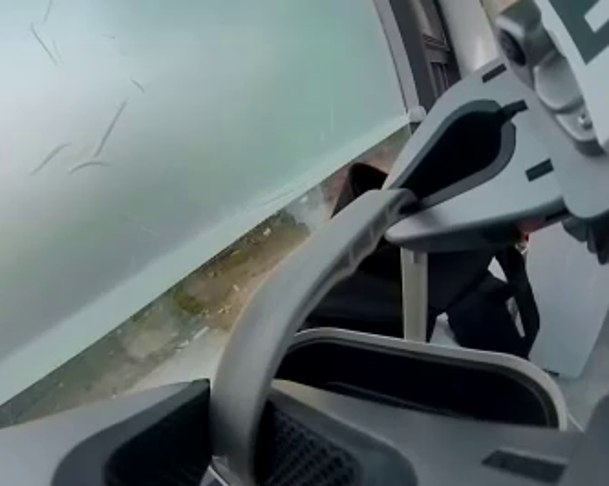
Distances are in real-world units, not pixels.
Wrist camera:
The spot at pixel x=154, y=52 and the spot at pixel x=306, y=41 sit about 39.0 cm from each other.
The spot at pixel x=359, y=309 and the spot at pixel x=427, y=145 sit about 24.9 cm from each other.
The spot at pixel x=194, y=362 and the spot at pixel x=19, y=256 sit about 48.3 cm from each other.
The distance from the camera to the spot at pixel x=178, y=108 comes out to 33.9 cm.
